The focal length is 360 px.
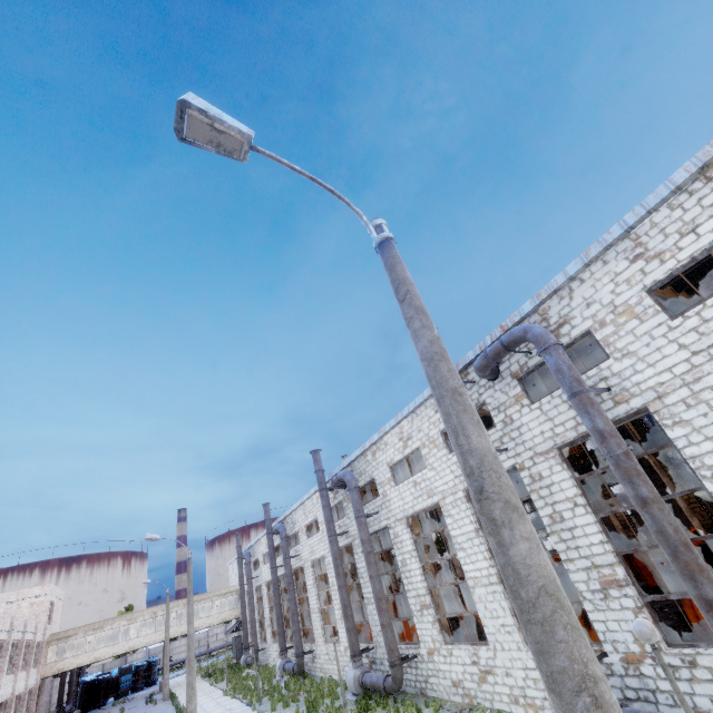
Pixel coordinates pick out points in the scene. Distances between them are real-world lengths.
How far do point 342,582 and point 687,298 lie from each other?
21.7m

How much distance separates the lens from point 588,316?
415 inches

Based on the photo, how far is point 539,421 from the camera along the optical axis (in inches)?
461

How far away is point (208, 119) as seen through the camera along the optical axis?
416 cm

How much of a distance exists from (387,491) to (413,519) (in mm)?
1907

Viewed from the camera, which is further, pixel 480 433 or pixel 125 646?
pixel 125 646

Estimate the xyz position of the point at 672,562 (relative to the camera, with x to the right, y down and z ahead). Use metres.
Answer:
(6.81, 4.43, 7.68)

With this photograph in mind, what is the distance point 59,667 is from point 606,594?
170ft

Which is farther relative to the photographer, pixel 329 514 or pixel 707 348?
pixel 329 514

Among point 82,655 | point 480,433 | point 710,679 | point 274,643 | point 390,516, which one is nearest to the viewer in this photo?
point 480,433

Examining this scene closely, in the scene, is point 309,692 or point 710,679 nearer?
point 710,679

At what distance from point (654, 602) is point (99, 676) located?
5726cm

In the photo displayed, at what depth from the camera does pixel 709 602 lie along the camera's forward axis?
7145mm

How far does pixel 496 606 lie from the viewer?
12828mm

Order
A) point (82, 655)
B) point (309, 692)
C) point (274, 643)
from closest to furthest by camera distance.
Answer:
point (309, 692)
point (274, 643)
point (82, 655)

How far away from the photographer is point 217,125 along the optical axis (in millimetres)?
4211

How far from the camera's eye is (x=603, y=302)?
1021 centimetres

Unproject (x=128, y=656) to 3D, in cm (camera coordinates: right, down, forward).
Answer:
(-3499, 4611, 5475)

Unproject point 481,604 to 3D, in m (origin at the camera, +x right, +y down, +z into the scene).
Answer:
(4.70, 9.30, 13.38)

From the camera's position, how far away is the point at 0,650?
2519 cm

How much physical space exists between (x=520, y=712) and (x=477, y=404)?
10177 mm

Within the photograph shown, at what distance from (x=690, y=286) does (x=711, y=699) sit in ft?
44.6

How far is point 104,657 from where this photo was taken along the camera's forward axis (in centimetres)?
3775
